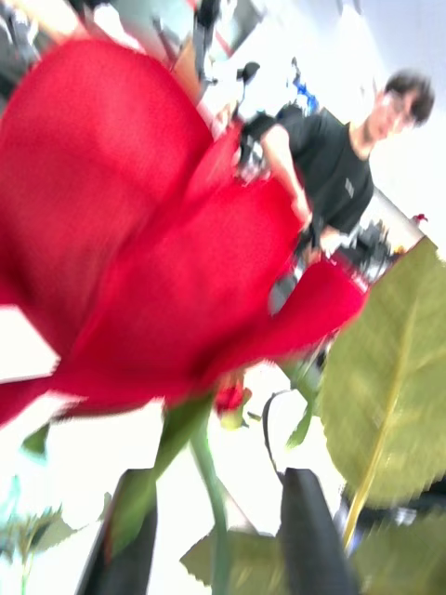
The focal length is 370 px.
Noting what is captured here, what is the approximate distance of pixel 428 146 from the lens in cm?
404.3

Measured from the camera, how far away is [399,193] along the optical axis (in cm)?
451.8

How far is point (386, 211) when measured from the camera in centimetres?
464.9

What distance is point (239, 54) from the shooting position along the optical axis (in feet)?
14.865

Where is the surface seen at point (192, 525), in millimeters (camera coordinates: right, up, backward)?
(-40, -328, -519)

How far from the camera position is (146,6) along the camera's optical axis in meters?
3.921

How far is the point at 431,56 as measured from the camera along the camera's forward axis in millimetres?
3129

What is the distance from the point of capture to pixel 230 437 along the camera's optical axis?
710 millimetres

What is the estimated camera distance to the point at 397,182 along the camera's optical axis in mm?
4474

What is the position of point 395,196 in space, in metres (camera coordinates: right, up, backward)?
(2.196, 1.275, -4.562)

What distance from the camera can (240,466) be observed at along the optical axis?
26.49 inches

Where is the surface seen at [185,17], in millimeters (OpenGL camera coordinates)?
(-415, 3276, -4202)
